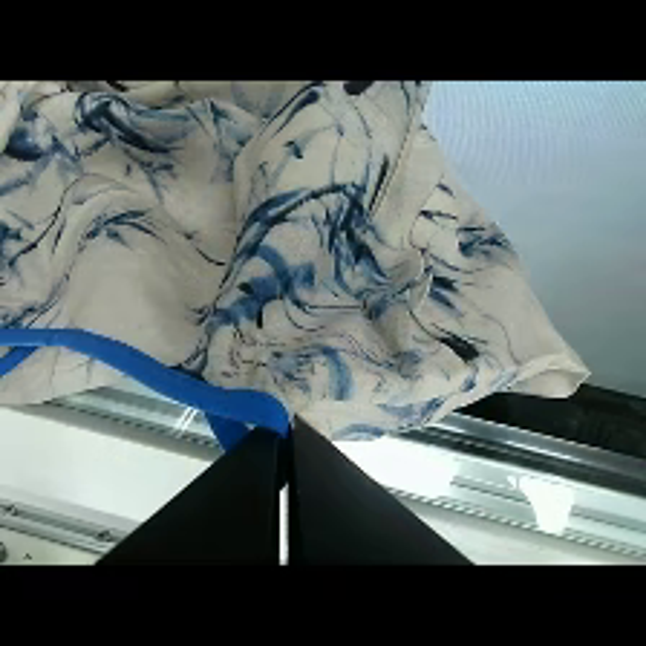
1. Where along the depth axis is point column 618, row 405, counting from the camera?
Estimated at 15.3in.
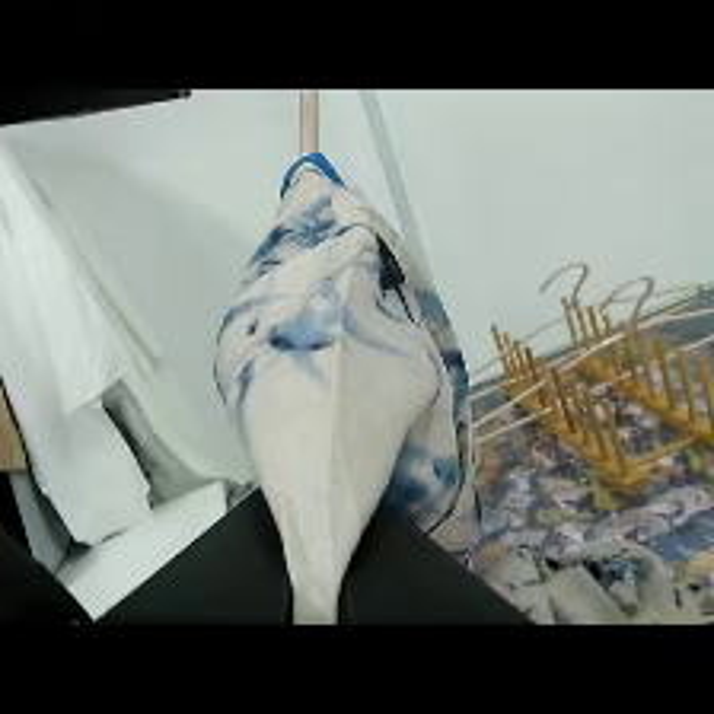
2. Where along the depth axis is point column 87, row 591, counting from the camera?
Estimated at 41.0in.
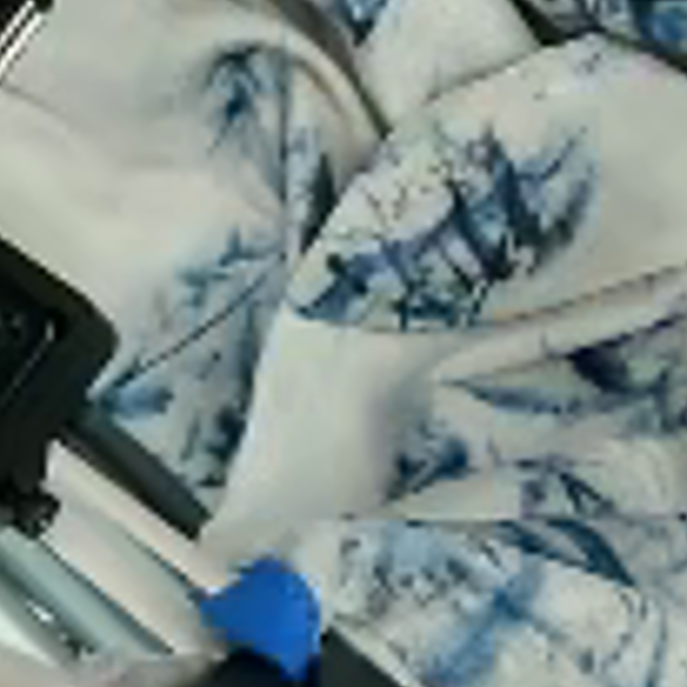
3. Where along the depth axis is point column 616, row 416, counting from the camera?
Estimated at 15.7in.
